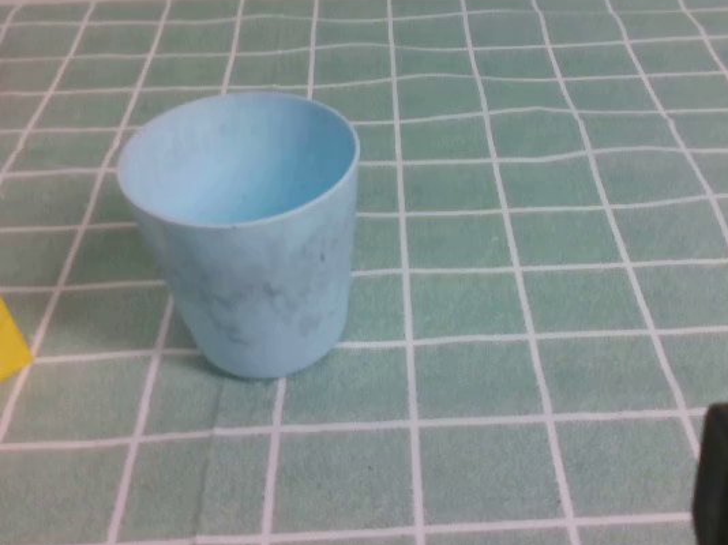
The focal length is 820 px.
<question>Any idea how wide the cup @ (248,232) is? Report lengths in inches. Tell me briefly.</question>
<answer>Roughly 2.8 inches.</answer>
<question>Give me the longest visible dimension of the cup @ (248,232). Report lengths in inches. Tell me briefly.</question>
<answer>around 4.2 inches</answer>
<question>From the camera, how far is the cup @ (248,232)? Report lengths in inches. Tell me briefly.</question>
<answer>I'd estimate 10.1 inches.</answer>
